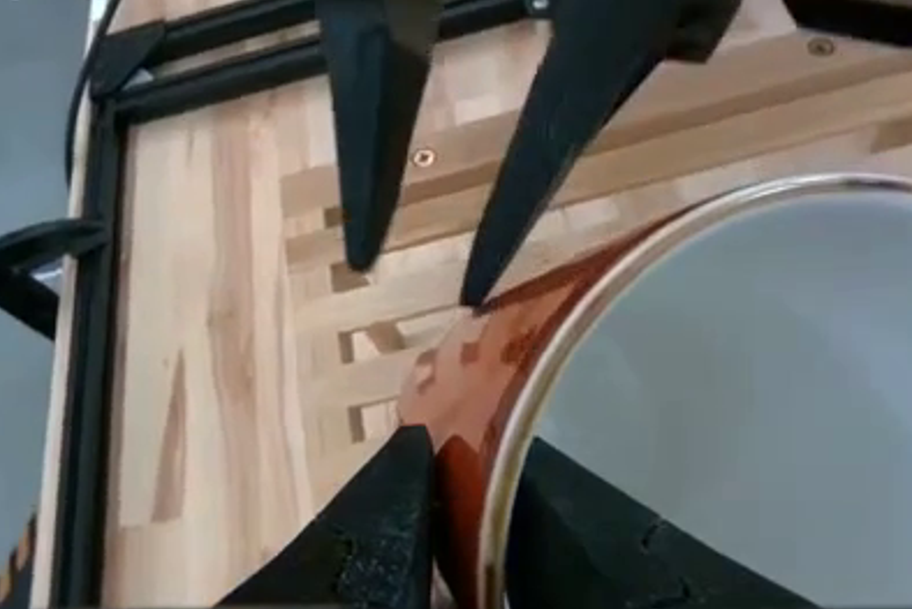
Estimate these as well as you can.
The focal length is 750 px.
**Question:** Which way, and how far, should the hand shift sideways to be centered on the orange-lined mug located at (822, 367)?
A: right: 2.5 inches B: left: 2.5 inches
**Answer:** A

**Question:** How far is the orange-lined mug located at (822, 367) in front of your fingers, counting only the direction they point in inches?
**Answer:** 0.8 inches

